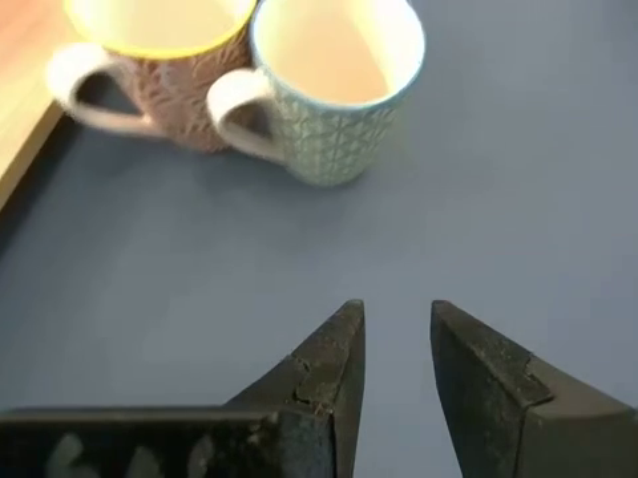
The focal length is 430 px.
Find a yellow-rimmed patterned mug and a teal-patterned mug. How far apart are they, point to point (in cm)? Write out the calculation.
Yellow-rimmed patterned mug: at (130, 52), depth ≈ 19.3 cm
Teal-patterned mug: at (336, 48), depth ≈ 24.5 cm
Gap in the image plane ≈ 9.4 cm
Depth gap = 24.5 - 19.3 = 5.2 cm
Straight-line distance = √(gap in the image plane² + depth gap²) = √(9.4² + 5.2²) = 10.7 cm
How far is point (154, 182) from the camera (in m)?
0.283
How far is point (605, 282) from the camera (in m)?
0.310
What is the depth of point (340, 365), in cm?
7.0
